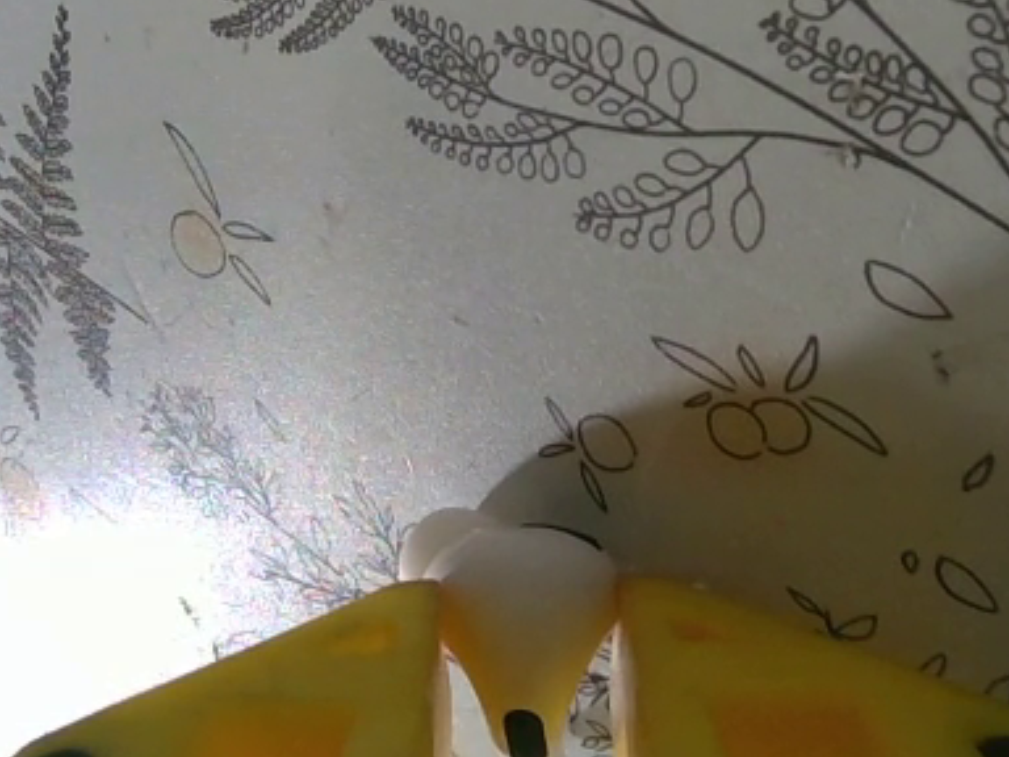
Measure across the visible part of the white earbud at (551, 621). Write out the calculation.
True size ≈ 1.5 cm
Endpoints: (464, 668), (617, 586)
Size in the image = √((617 − 464)² + (668 − 586)²) = 174 px
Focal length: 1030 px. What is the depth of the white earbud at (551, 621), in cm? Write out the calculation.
Depth = focal length × true size / size in the image = 1030 × 1.5 / 174 = 8.9 cm
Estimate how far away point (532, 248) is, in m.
0.090
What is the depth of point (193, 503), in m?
0.130
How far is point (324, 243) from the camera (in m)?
0.104
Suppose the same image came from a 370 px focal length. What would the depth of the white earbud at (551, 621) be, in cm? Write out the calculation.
Depth = focal length × true size / size in the image = 370 × 1.5 / 174 = 3.2 cm
